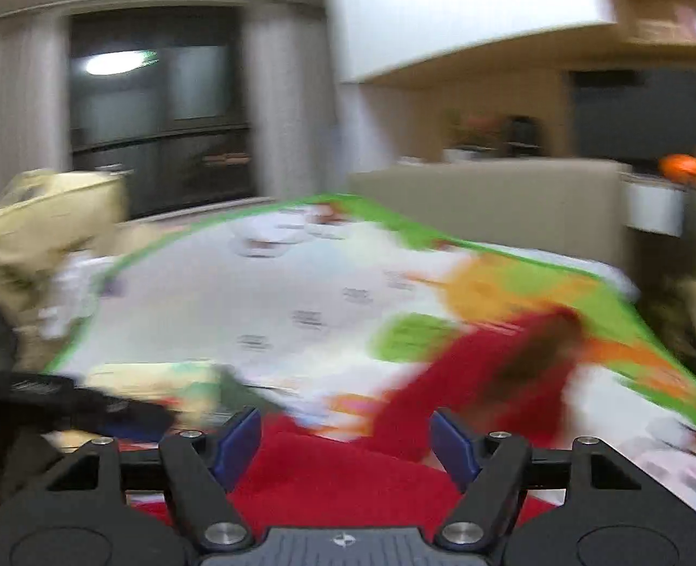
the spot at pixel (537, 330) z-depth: 36.7 centimetres
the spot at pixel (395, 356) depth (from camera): 62.8 centimetres
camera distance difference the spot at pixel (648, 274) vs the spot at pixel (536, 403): 77.8 centimetres
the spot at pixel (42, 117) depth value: 179.3 centimetres
